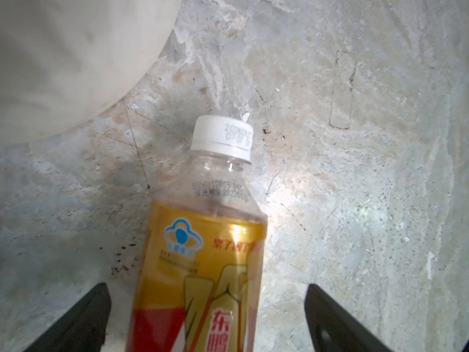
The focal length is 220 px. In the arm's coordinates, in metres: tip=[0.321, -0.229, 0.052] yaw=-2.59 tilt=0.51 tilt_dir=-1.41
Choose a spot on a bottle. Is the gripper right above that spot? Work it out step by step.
Bottle: pixel (193, 319)
Spot straight below the gripper: (205, 295)
Gap right in the picture ≈ -0.007 m
Gap up in the picture ≈ -0.002 m
Picture right, in the arm's axes = (cos(yaw), sin(yaw)) = (cos(-2.59), sin(-2.59)) = (-0.852, -0.524)
Picture up, in the arm's axes = (-sin(yaw), cos(yaw)) = (0.524, -0.852)
Move = gap right * picture right + gap up * picture up = -0.007 * (-0.852, -0.524) + (-0.002) * (0.524, -0.852) = (0.005, 0.005) m
Goal = tip + move = (0.321, -0.229) + (0.005, 0.005) = (0.326, -0.224) m
Length of the move = sqrt(0.005^2 + 0.005^2) = 0.007 m
Lined up (within 0.02 m)? 0.007 < 0.02, so yes
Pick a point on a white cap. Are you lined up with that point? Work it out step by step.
White cap: pixel (223, 135)
Spot straight below the gripper: (205, 295)
Gap right in the picture ≈ 0.009 m
Gap up in the picture ≈ 0.064 m
Picture right, in the arm's axes = (cos(yaw), sin(yaw)) = (cos(-2.59), sin(-2.59)) = (-0.852, -0.524)
Picture up, in the arm's axes = (-sin(yaw), cos(yaw)) = (0.524, -0.852)
Move = gap right * picture right + gap up * picture up = 0.009 * (-0.852, -0.524) + 0.064 * (0.524, -0.852) = (0.026, -0.059) m
Goal = tip + move = (0.321, -0.229) + (0.026, -0.059) = (0.347, -0.288) m
Length of the move = sqrt(0.026^2 + (-0.059)^2) = 0.064 m
Lined up (within 0.02 m)? 0.064 >= 0.02, so no
